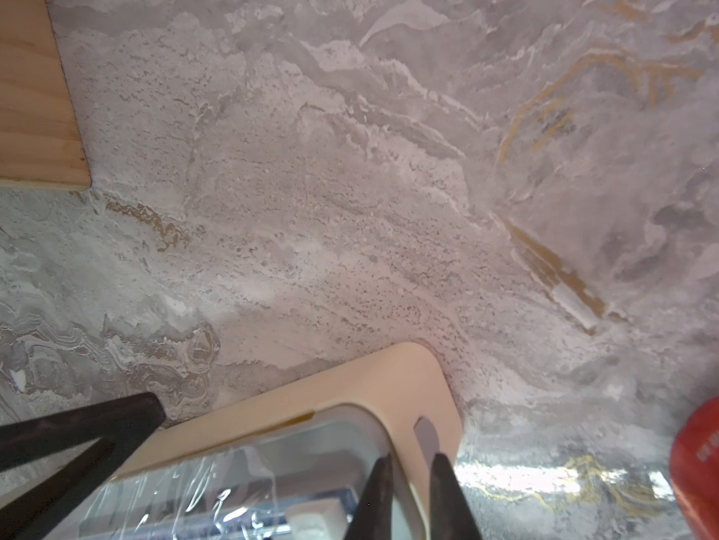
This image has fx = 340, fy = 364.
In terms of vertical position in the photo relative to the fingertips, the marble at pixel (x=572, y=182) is further up.
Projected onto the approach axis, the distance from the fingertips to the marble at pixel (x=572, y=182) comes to 67 millimetres.
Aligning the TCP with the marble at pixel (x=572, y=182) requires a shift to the right.
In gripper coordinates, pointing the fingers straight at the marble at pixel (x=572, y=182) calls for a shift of 60 millimetres right and 61 millimetres up.
